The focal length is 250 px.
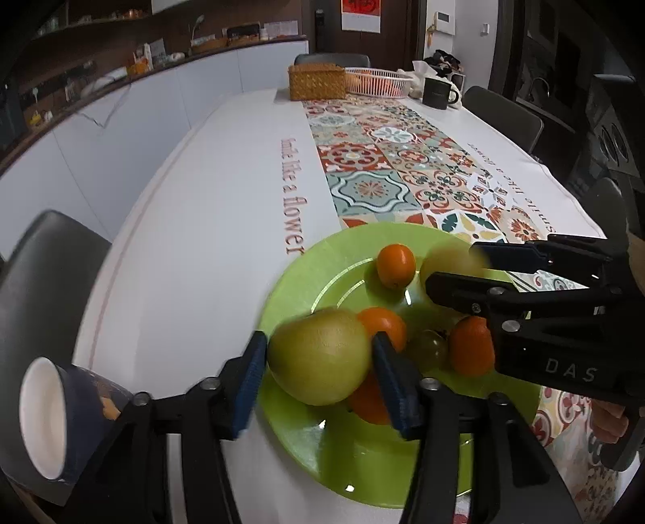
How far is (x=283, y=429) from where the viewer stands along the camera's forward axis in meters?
0.12

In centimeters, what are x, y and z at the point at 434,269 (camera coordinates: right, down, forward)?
(7.8, -0.3, 15.6)

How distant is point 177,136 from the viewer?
1.18 meters

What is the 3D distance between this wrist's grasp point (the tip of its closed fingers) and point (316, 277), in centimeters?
6.2

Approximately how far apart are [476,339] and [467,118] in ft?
2.52

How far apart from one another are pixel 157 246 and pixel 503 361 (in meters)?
0.31

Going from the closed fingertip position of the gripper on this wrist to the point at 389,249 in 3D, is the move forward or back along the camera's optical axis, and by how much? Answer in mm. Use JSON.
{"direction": "forward", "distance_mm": 47}

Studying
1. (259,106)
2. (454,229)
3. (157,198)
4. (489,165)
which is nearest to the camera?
(454,229)

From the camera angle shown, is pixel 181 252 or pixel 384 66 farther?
pixel 384 66

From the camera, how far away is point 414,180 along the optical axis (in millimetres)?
296

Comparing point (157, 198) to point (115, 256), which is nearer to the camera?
point (115, 256)

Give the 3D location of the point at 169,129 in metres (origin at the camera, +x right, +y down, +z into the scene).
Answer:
(-0.882, -0.853, 1.078)

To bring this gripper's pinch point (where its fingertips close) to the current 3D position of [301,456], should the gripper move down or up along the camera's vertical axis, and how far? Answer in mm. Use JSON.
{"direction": "down", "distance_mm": 64}

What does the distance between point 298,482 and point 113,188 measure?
1.10 m

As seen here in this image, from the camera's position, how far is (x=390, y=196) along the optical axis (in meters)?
0.27

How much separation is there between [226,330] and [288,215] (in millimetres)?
136

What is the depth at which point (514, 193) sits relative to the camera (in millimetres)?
296

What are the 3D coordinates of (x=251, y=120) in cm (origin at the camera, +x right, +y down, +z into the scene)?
(-15.5, -35.0, 47.3)

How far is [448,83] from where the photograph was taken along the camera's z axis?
20.51 inches

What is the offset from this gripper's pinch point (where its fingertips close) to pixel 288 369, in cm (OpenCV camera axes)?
(-1.2, 0.1, -4.2)

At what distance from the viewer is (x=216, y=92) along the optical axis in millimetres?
1238

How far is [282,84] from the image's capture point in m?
1.30

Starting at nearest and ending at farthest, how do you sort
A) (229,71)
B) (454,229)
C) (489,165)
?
1. (454,229)
2. (489,165)
3. (229,71)

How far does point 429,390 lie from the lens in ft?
0.23

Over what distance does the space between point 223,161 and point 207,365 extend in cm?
32.1

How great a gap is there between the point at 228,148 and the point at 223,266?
0.28m
